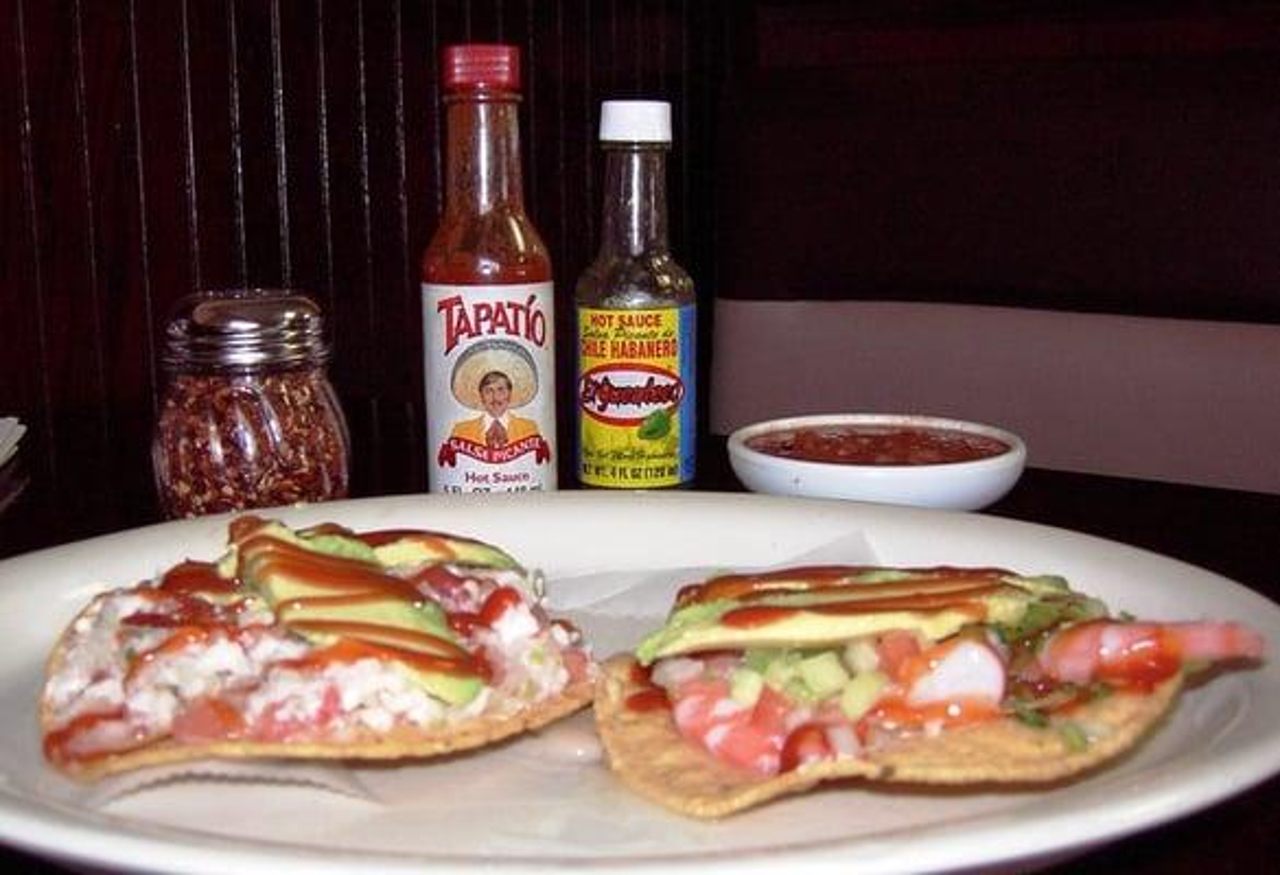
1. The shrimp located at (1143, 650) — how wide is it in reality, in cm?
Just about 1.5 cm.
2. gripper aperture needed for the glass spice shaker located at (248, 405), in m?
That'd be about 0.074 m.
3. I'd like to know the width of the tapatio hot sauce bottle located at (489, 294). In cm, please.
roughly 4.3 cm
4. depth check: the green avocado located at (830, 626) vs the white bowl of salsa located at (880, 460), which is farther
The white bowl of salsa is deeper.
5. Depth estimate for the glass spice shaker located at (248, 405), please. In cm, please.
The camera is 83.0 cm from the glass spice shaker located at (248, 405).
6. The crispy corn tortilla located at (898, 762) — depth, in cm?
Looks like 60.6 cm.
